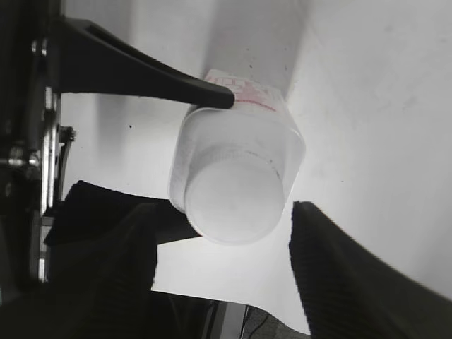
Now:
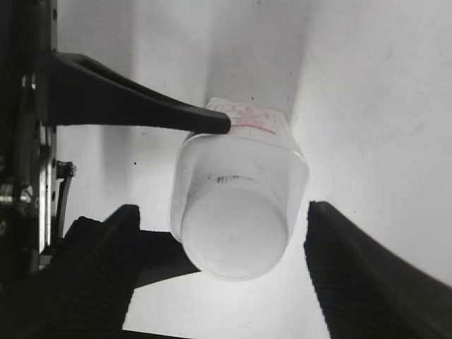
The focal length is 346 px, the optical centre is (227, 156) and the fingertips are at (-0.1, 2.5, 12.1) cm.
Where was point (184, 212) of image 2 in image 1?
[187, 184]
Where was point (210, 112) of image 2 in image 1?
[215, 85]
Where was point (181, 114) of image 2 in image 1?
[187, 87]
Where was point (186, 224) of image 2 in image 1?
[190, 195]
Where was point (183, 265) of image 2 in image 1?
[184, 231]
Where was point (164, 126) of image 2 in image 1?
[171, 98]
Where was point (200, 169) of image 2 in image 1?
[204, 142]
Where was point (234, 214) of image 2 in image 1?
[236, 187]
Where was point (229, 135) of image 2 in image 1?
[232, 110]
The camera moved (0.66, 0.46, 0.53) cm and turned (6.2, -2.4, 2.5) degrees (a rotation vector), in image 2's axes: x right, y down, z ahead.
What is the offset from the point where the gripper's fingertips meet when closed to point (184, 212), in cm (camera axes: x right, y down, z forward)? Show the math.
In image 1: (187, 184)
Lens distortion: small
Without the rotation = (187, 184) rotated by (-6.2, 2.4, -2.5) degrees = (203, 223)
Disparity in x = 203 - 184 = 19 px
Pixels from centre = 203 - 227 = -24 px
Depth = (focal length * move right - pixels from centre * move ahead) / disparity = (346 * 0.66 - (-24) * 0.53) / 19 = (228.36 - (-12.72)) / 19 = 241.08 / 19 = 12.7 cm
Right of the camera = (x - centre x) * depth / focal length = (184 - 227) * 12.7 / 346 = -1.6 cm
Down from the camera = (y - centre y) * depth / focal length = (212 - 156) * 12.7 / 346 = 2.1 cm
From the fingertips = (right, down, depth) - fingertips = (-1.6, 2.1, 12.7) - (-0.1, 2.5, 12.1) = (-1.5, -0.4, 0.6) cm
Would closing now pinch that exact spot? maybe
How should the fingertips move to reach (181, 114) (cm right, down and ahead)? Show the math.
In image 1: (187, 87)
Lens distortion: small
Without the rotation = (187, 87) rotated by (-6.2, 2.4, -2.5) degrees = (200, 127)
Disparity in x = 200 - 181 = 19 px
Pixels from centre = 200 - 227 = -27 px
Depth = (focal length * move right - pixels from centre * move ahead) / disparity = (346 * 0.66 - (-27) * 0.53) / 19 = (228.36 - (-14.31)) / 19 = 242.67 / 19 = 12.8 cm
Right of the camera = (x - centre x) * depth / focal length = (181 - 227) * 12.8 / 346 = -1.7 cm
Down from the camera = (y - centre y) * depth / focal length = (114 - 156) * 12.8 / 346 = -1.6 cm
From the fingertips = (right, down, depth) - fingertips = (-1.7, -1.6, 12.8) - (-0.1, 2.5, 12.1) = (-1.6, -4.1, 0.7) cm
Would closing now pinch that exact spot? no
